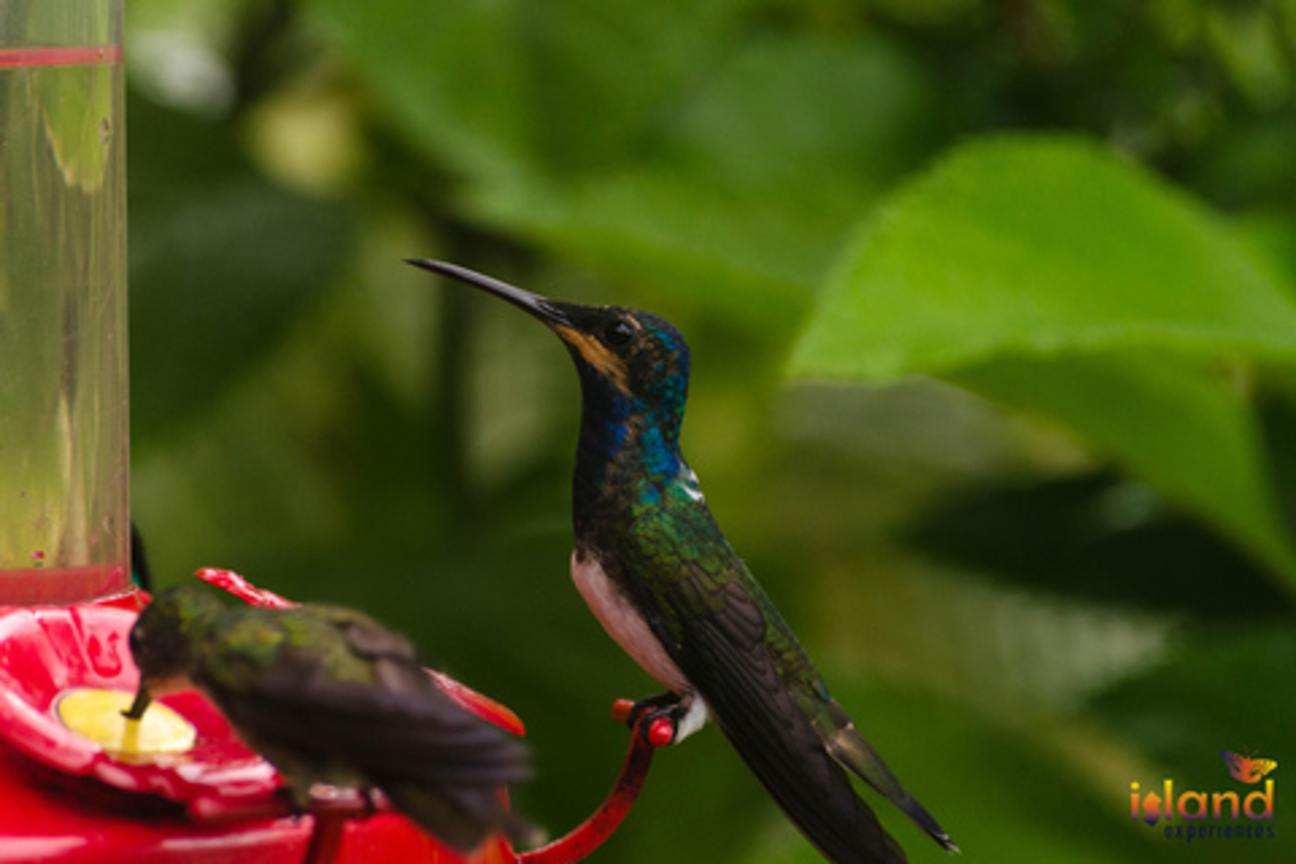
Between the point at (20,652) and the hummingbird @ (330,706), the one closer to the camera is the hummingbird @ (330,706).
Weighing the point at (1,174) against the point at (670,395) for camera distance, the nearer is the point at (670,395).
The depth of the point at (319,684) is 35 centimetres.
As the crow flies, the point at (20,652) to the point at (319,684) is 11 centimetres.
